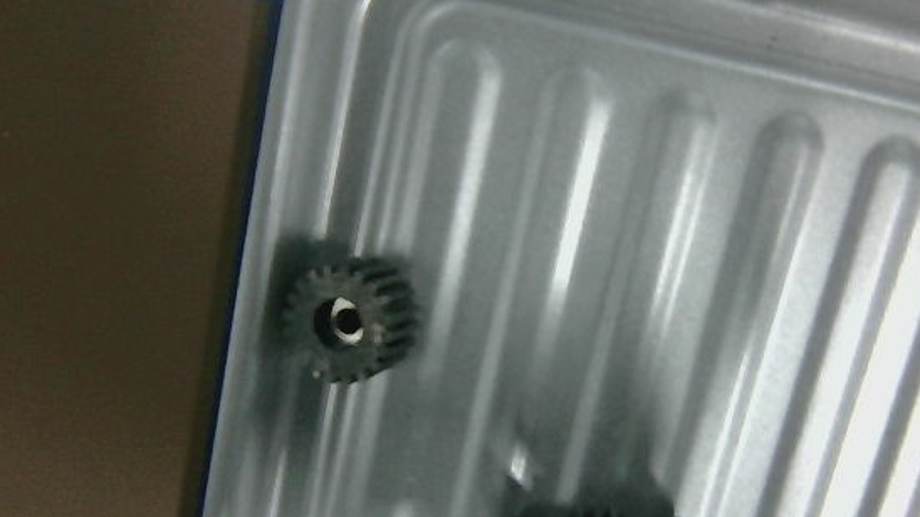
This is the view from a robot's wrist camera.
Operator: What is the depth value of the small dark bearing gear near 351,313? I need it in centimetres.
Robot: Close to 14.0 centimetres.
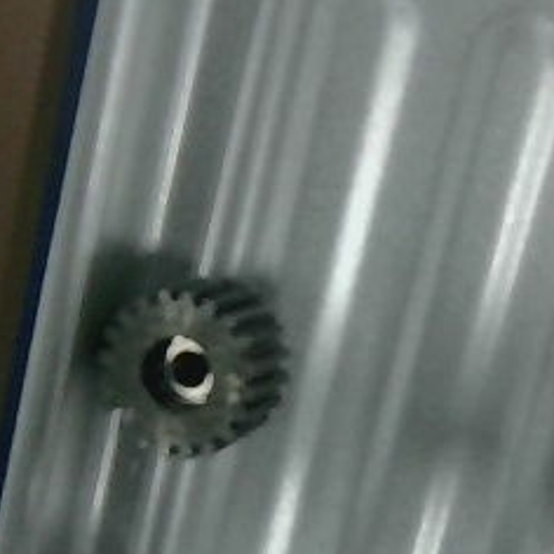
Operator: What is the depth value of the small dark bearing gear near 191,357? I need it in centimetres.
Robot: Close to 13.7 centimetres.
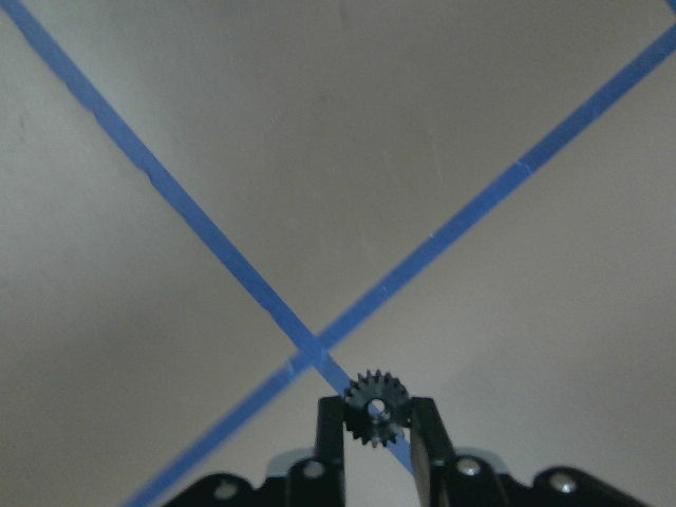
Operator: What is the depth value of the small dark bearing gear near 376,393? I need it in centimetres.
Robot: Close to 14.9 centimetres.
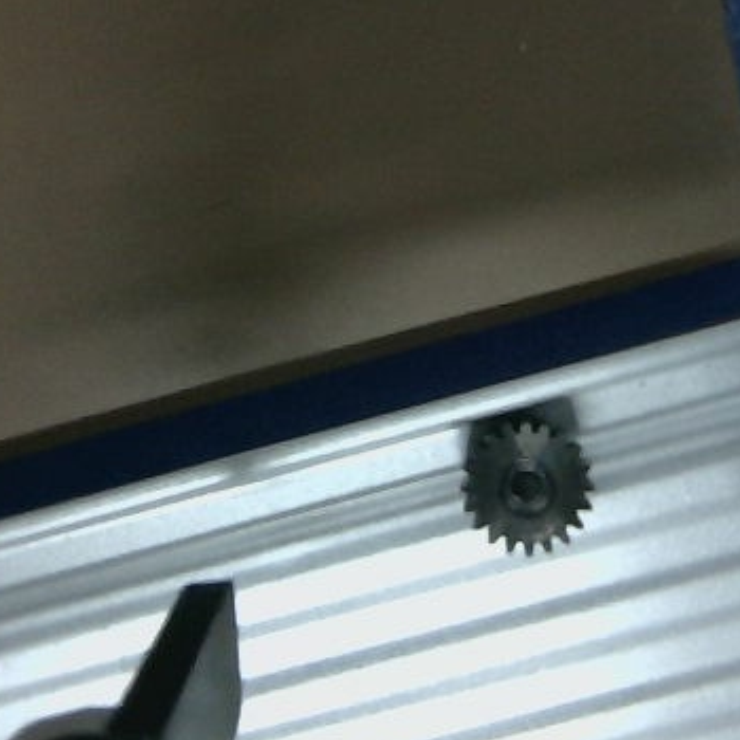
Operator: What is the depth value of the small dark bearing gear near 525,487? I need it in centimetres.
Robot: Close to 16.1 centimetres.
